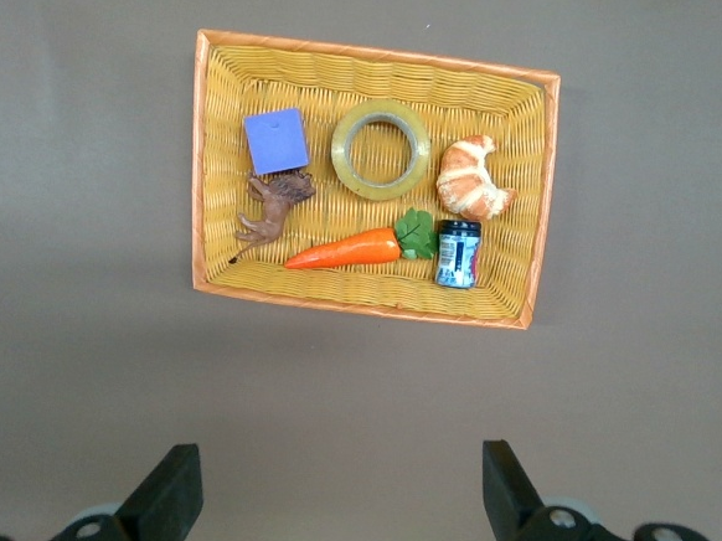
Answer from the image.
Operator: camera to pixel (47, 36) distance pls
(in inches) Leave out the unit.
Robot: 22.6
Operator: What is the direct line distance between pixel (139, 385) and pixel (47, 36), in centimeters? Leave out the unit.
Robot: 43.4
